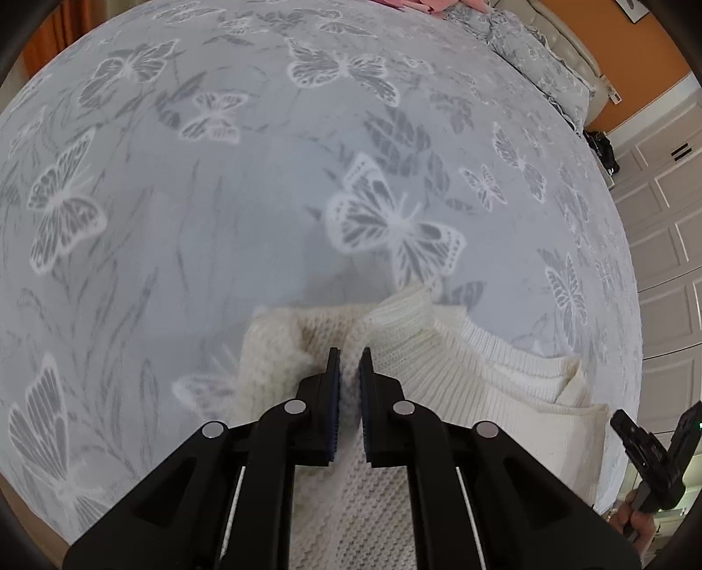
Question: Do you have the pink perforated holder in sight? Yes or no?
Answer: no

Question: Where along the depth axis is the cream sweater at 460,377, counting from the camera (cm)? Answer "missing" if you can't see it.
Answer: 15.7

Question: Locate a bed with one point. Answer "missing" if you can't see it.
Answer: 219,219

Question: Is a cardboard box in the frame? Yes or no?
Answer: no

